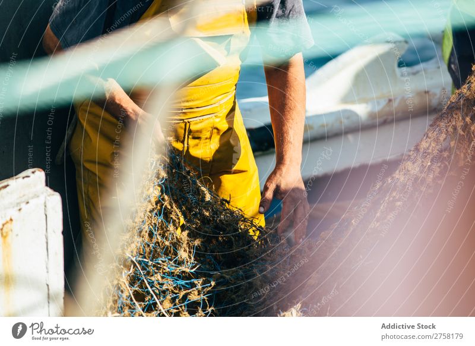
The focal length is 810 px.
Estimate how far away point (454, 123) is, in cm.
211.5
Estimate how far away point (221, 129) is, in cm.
223.6
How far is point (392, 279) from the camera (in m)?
2.17
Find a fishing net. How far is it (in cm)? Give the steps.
Pixel: (190, 251)
Opposite edges: (129, 224), (266, 281)
Span in pixels = √((266 - 129)² + (281 - 224)²) = 148 px
True span ≈ 38.0 cm
Depth = focal length · true span / span in pixels = 810 · 38.0 / 148 = 208.0 cm
